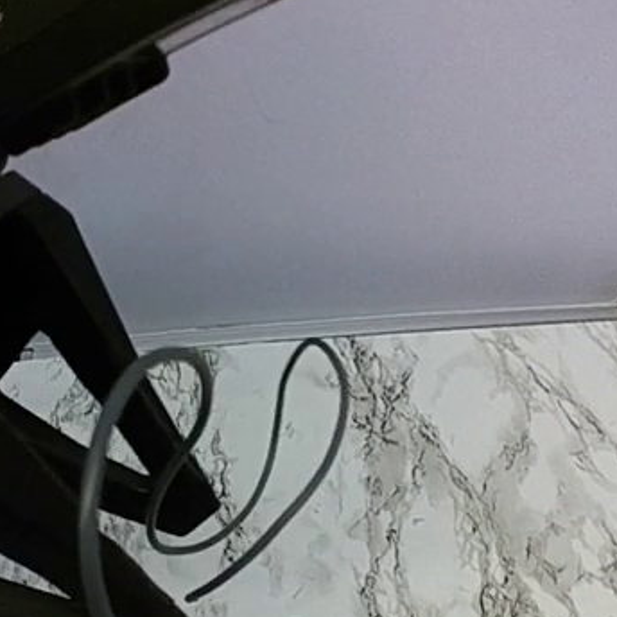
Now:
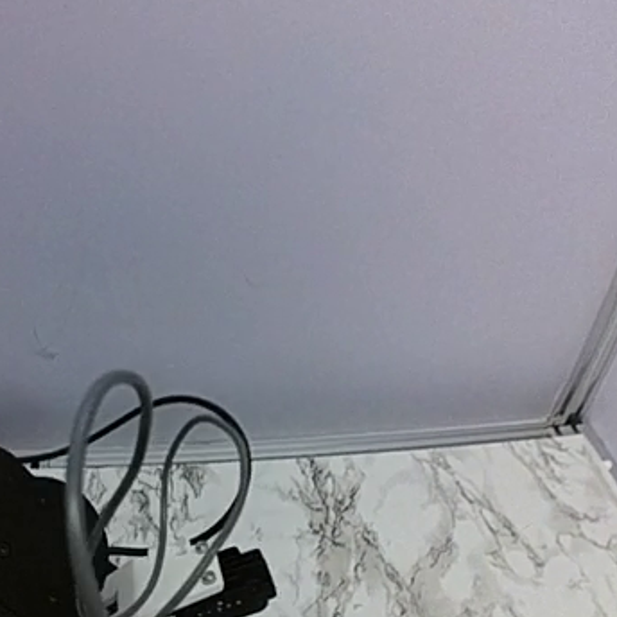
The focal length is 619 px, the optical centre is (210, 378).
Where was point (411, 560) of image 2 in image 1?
[482, 462]
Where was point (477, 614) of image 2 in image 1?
[565, 530]
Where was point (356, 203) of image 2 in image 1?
[393, 17]
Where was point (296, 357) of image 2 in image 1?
[329, 215]
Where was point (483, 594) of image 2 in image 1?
[570, 505]
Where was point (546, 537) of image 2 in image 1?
out of view
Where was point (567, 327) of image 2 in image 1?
out of view
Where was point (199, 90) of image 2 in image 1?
out of view
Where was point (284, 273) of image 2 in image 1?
[309, 105]
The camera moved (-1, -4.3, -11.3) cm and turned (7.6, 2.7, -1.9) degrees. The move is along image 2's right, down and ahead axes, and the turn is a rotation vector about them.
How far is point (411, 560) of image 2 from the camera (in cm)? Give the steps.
Same point in image 1: (482, 462)
Lens distortion: too large to triangulate
Estimated depth: about 51.3 cm
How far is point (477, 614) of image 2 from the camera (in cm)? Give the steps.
Same point in image 1: (565, 530)
Lens distortion: too large to triangulate
Estimated depth: about 46.8 cm
